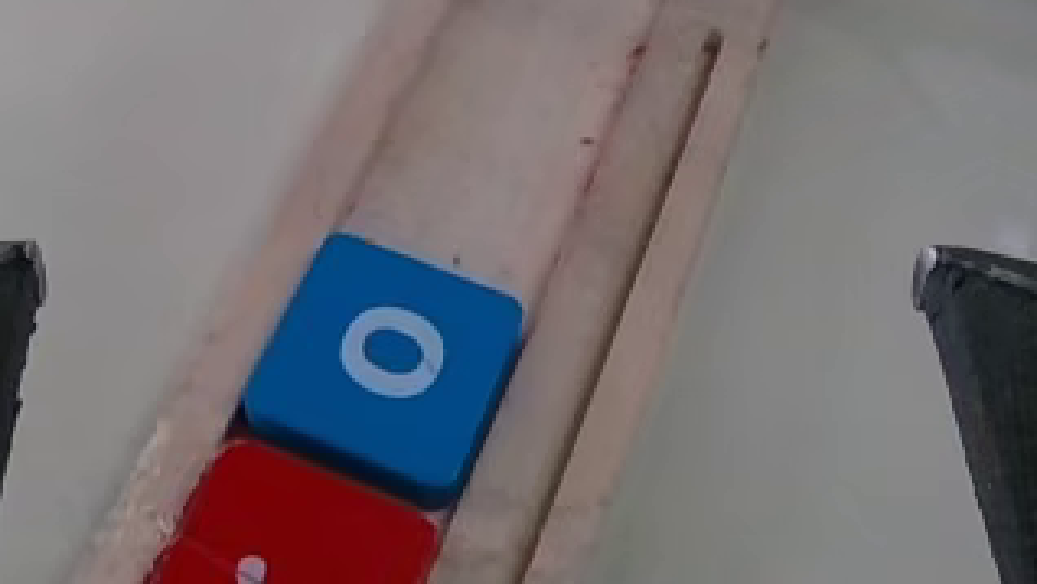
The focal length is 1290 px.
The breadth of the blue block at 383,370 is about 1.2 in.
Checking the wooden tray against the blue block at 383,370, the one with less depth is the blue block.
